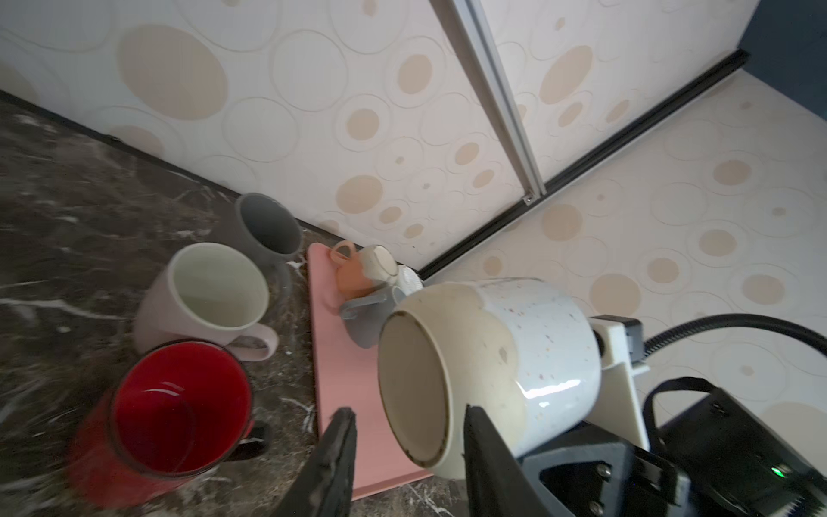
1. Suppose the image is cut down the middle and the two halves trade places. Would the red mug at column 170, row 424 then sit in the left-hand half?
No.
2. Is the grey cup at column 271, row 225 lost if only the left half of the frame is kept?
No.
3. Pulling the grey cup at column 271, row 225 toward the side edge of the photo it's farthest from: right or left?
Right.
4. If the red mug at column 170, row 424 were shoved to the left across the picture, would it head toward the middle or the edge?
The edge.
